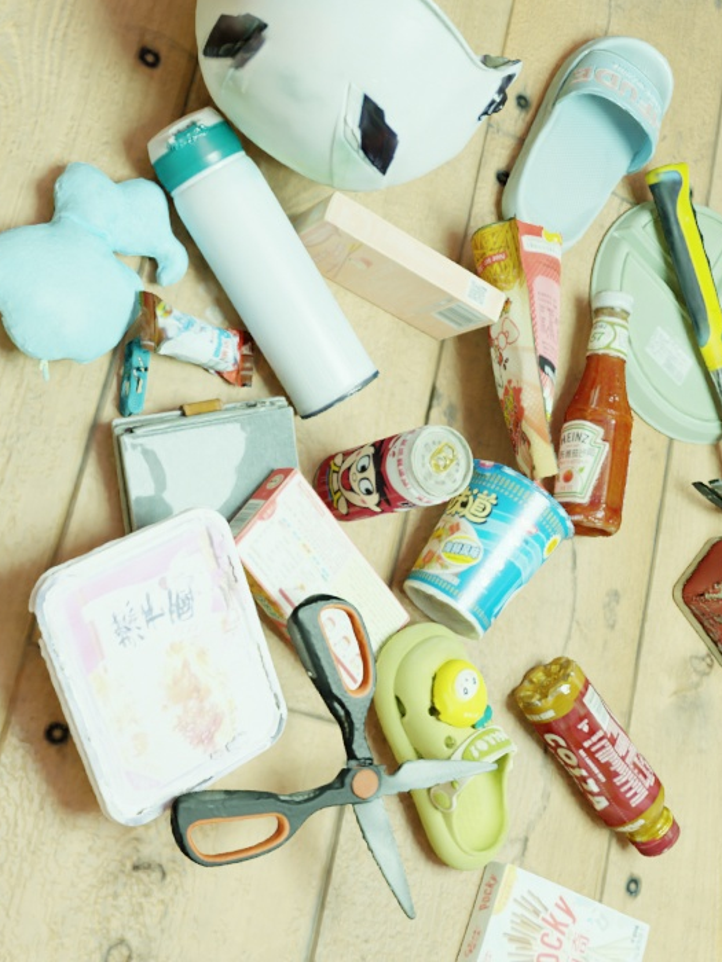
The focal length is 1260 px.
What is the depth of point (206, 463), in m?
0.85
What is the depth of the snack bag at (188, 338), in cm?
87.0
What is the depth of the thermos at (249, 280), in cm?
89.4
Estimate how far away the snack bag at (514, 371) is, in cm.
98.8
